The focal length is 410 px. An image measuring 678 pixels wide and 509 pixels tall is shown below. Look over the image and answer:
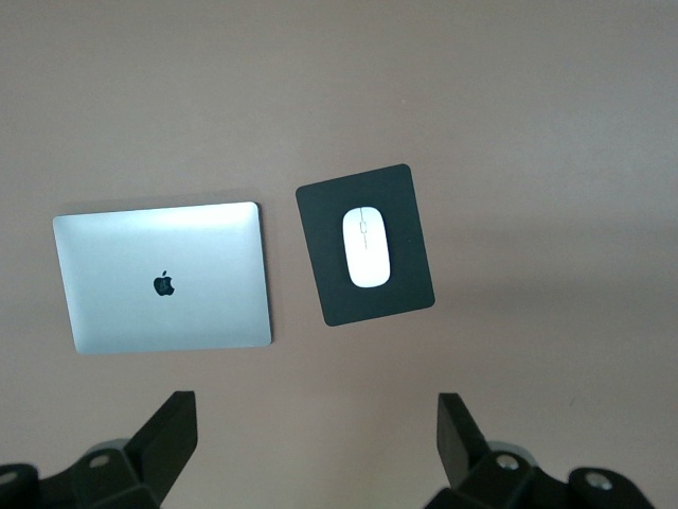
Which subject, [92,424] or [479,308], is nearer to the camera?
[479,308]

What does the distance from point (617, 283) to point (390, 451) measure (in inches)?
16.44

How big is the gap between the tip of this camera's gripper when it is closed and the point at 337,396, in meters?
0.48

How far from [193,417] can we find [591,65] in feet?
2.08

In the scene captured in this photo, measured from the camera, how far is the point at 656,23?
0.53 m

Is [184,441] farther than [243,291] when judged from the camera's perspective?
No

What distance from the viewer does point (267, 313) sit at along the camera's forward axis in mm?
600

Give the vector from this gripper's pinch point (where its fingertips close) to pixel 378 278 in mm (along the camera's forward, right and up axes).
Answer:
(412, 61, 35)

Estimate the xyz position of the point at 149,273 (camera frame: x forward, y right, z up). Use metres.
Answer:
(0.599, -0.282, -0.020)

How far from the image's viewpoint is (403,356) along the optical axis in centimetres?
61.3

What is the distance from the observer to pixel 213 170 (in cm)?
58.1

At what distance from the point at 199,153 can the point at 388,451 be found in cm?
52.8

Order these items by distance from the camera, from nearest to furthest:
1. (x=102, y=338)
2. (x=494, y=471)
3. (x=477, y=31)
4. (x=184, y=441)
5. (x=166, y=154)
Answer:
(x=494, y=471) < (x=184, y=441) < (x=477, y=31) < (x=166, y=154) < (x=102, y=338)

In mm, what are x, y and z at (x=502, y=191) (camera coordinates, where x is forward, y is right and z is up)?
(571, 224, 94)

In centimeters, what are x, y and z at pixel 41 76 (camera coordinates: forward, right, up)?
(57.1, -42.1, 25.5)

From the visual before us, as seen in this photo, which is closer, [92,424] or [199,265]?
[199,265]

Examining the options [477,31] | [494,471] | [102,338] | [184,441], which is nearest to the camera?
[494,471]

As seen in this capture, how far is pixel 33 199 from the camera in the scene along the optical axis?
598 mm

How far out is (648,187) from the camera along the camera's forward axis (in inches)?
22.14

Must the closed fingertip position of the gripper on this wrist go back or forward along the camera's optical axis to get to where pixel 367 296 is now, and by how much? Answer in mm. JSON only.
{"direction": "forward", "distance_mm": 435}

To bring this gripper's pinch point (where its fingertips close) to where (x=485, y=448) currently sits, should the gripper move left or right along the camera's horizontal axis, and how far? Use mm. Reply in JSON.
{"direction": "right", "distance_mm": 51}

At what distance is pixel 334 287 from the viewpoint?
600 millimetres

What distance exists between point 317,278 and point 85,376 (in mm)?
400

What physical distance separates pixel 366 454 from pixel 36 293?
0.56 m

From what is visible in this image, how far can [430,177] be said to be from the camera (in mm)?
572

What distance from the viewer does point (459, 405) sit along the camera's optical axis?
13.8cm

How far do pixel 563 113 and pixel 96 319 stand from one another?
2.402 feet
